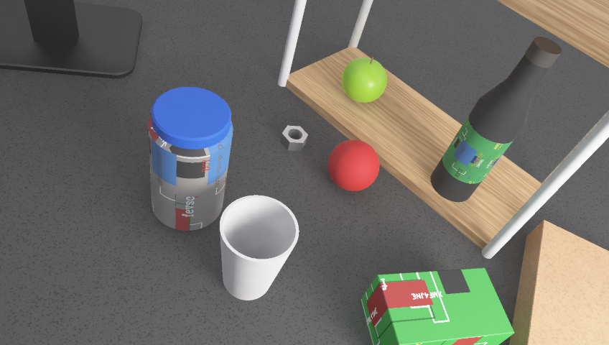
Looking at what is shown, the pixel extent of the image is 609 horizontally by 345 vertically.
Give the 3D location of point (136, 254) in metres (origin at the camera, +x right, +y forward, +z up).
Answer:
(-0.181, 0.516, -0.087)

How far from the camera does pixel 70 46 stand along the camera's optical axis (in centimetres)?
69.2

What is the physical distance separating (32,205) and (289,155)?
0.31m

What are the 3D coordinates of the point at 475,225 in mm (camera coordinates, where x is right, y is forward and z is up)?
(224, 628, -69)

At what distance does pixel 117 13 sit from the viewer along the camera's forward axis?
0.77m

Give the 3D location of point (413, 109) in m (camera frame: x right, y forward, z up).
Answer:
(0.172, 0.759, 0.099)

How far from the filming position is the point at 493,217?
2.112 ft

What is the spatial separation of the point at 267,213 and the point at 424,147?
315 mm

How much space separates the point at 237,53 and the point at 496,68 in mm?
497

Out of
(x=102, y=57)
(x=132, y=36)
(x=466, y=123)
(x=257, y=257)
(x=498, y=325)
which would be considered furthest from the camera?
(x=132, y=36)

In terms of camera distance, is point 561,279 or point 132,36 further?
point 132,36

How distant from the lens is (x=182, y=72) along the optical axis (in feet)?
2.37

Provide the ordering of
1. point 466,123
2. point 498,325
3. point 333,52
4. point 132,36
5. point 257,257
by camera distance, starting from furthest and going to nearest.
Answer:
1. point 333,52
2. point 132,36
3. point 466,123
4. point 257,257
5. point 498,325

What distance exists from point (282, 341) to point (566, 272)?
34.7 centimetres

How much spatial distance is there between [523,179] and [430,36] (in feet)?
1.23

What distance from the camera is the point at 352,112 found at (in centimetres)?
72.4

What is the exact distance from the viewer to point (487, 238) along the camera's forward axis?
617 mm

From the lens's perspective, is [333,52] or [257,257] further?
[333,52]

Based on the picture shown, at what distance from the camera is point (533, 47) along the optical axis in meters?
0.49

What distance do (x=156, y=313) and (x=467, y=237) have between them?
39.5 cm

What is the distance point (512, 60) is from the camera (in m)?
0.95

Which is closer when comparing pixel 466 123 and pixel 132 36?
pixel 466 123

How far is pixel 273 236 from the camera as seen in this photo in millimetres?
502
